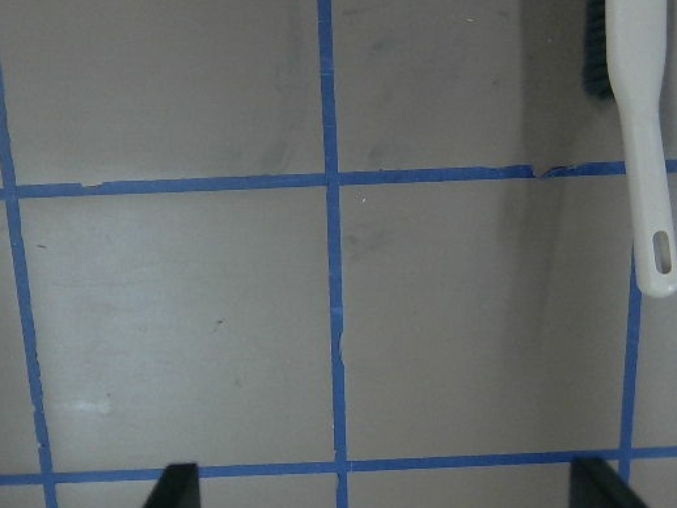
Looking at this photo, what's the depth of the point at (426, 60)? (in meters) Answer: 0.445 m.
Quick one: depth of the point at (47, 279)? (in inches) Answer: 18.7 in.
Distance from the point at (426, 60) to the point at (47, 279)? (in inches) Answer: 13.2 in.
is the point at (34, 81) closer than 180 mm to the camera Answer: No.
